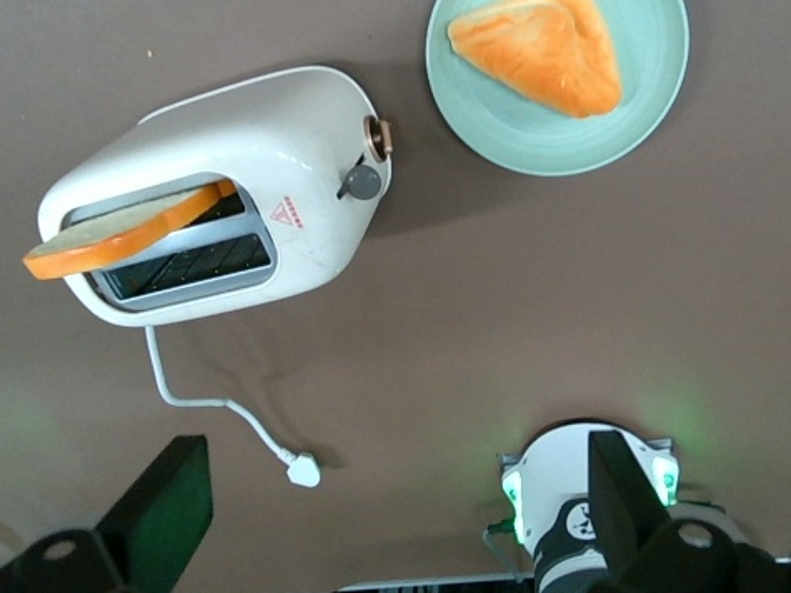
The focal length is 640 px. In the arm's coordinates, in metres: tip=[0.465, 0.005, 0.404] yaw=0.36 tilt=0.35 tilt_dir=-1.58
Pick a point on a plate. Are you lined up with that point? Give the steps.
Plate: pixel (480, 104)
Spot straight below the gripper: (494, 64)
Error right in the image ≈ -0.013 m
Error up in the image ≈ -0.042 m
Image right, in the arm's axes = (cos(yaw), sin(yaw)) = (cos(0.36), sin(0.36)) = (0.936, 0.352)
Image up, in the arm's axes = (-sin(yaw), cos(yaw)) = (-0.352, 0.936)
Move = error right × image right + error up × image up = -0.013 × (0.936, 0.352) + (-0.042) × (-0.352, 0.936) = (0.003, -0.044) m
New position = tip + move = (0.465, 0.005) + (0.003, -0.044) = (0.468, -0.039) m
Length of the move = √(0.003² + (-0.044)²) = 0.044 m
Lined up (within 0.02 m)? 0.044 ≥ 0.02, so no
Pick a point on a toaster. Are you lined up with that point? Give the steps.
Toaster: pixel (292, 147)
Spot straight below the gripper: (494, 64)
Error right in the image ≈ -0.121 m
Error up in the image ≈ -0.027 m
Image right, in the arm's axes = (cos(yaw), sin(yaw)) = (cos(0.36), sin(0.36)) = (0.936, 0.352)
Image up, in the arm's axes = (-sin(yaw), cos(yaw)) = (-0.352, 0.936)
Move = error right × image right + error up × image up = -0.121 × (0.936, 0.352) + (-0.027) × (-0.352, 0.936) = (-0.104, -0.068) m
New position = tip + move = (0.465, 0.005) + (-0.104, -0.068) = (0.361, -0.063) m
Length of the move = √((-0.104)² + (-0.068)²) = 0.124 m
Lined up (within 0.02 m)? 0.124 ≥ 0.02, so no
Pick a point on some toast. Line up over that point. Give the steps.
Toast: pixel (543, 50)
Spot straight below the gripper: (494, 64)
Error right in the image ≈ 0.037 m
Error up in the image ≈ 0.012 m
Image right, in the arm's axes = (cos(yaw), sin(yaw)) = (cos(0.36), sin(0.36)) = (0.936, 0.352)
Image up, in the arm's axes = (-sin(yaw), cos(yaw)) = (-0.352, 0.936)
Move = error right × image right + error up × image up = 0.037 × (0.936, 0.352) + 0.012 × (-0.352, 0.936) = (0.030, 0.024) m
New position = tip + move = (0.465, 0.005) + (0.030, 0.024) = (0.495, 0.029) m
Length of the move = √(0.030² + 0.024²) = 0.038 m
Lined up already (within 0.02 m)? 0.038 ≥ 0.02, so no
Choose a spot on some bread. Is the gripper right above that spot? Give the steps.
Bread: pixel (124, 235)
Spot straight below the gripper: (494, 64)
Error right in the image ≈ -0.203 m
Error up in the image ≈ -0.058 m
Image right, in the arm's axes = (cos(yaw), sin(yaw)) = (cos(0.36), sin(0.36)) = (0.936, 0.352)
Image up, in the arm's axes = (-sin(yaw), cos(yaw)) = (-0.352, 0.936)
Move = error right × image right + error up × image up = -0.203 × (0.936, 0.352) + (-0.058) × (-0.352, 0.936) = (-0.170, -0.126) m
New position = tip + move = (0.465, 0.005) + (-0.170, -0.126) = (0.295, -0.121) m
Length of the move = √((-0.170)² + (-0.126)²) = 0.212 m
Lined up (within 0.02 m)? 0.212 ≥ 0.02, so no
